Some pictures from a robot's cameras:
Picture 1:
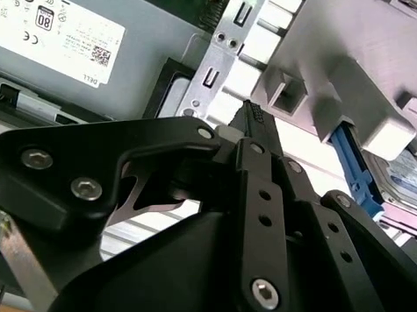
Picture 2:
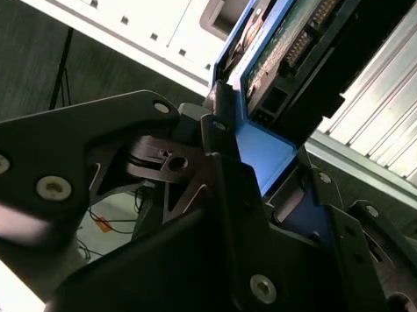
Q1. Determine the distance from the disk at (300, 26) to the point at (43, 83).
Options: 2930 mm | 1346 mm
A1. 1346 mm

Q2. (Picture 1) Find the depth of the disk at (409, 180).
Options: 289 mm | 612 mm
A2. 289 mm

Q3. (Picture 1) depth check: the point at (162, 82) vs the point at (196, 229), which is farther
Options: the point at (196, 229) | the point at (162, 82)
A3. the point at (162, 82)

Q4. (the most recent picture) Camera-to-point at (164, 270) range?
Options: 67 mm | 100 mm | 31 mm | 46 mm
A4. 67 mm

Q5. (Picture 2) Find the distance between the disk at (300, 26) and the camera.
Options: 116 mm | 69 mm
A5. 116 mm

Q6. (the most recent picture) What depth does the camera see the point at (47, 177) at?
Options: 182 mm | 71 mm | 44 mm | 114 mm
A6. 71 mm

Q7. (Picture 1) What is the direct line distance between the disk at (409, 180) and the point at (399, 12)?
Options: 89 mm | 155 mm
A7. 155 mm

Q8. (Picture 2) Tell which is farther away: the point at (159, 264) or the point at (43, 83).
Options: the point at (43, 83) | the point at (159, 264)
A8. the point at (43, 83)

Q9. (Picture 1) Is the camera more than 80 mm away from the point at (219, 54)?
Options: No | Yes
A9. Yes

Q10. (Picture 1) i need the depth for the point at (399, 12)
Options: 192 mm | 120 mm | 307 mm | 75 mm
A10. 307 mm

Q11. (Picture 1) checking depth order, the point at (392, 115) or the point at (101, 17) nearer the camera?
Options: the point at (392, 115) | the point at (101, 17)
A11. the point at (101, 17)

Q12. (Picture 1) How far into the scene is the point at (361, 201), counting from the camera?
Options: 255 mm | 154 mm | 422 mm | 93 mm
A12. 255 mm

